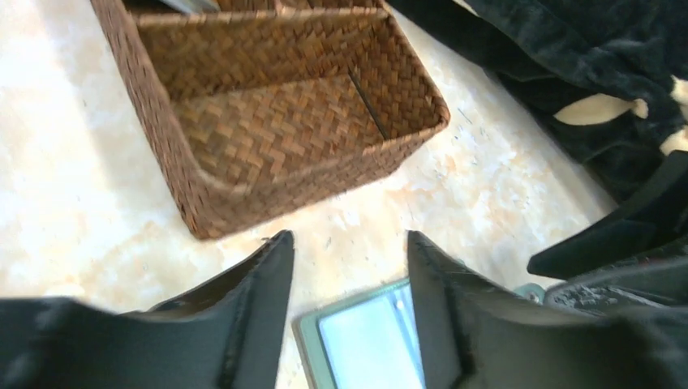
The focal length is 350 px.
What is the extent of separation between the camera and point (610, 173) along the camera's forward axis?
1.416 feet

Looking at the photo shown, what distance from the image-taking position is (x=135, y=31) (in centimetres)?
17.5

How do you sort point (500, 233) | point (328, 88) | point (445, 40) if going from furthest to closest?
point (445, 40) > point (500, 233) > point (328, 88)

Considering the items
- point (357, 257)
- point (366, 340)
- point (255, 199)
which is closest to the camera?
point (255, 199)

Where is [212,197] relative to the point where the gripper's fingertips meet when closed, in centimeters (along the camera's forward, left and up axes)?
(2.2, 6.7, 1.8)

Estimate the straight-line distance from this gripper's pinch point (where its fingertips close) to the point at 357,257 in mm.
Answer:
125

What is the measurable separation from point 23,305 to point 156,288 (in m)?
0.20

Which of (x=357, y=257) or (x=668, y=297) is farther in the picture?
(x=357, y=257)

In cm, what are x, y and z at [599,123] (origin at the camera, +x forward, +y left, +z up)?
(38.6, -27.9, 7.9)

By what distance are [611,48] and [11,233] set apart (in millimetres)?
489

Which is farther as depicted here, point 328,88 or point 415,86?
point 328,88

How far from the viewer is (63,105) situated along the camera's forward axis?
222 mm

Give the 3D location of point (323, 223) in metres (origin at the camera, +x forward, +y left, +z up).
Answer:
(0.270, 0.020, -0.022)

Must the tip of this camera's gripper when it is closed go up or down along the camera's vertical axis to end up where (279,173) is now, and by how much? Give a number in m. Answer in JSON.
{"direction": "up", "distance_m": 0.036}

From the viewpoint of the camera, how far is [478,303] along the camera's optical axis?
0.245ft

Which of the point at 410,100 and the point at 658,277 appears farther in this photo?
the point at 410,100

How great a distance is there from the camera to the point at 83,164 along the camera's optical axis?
214 mm

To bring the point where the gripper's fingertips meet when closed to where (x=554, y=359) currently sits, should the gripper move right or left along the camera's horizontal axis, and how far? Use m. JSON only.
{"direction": "right", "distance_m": 0.028}

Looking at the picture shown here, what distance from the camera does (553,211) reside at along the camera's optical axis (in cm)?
40.0

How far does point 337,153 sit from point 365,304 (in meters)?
0.12

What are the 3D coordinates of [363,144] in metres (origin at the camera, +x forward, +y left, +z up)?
(0.314, -0.012, 0.045)

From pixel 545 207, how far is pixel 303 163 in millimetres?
288

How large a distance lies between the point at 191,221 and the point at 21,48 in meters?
0.16

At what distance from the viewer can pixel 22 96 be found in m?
0.21

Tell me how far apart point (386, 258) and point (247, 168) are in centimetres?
12.8

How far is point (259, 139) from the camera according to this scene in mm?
272

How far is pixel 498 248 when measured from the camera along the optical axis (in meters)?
0.34
